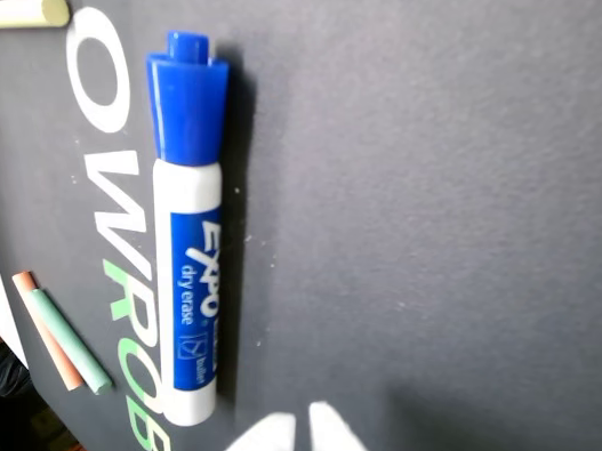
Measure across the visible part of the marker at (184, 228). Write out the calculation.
Actual size ~ 1.6 cm
Edges: (155, 228), (219, 228)
Size in the image = 219 - 155 = 64 px
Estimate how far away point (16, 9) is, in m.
0.132
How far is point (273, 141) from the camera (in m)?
0.092
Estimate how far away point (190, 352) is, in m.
0.119
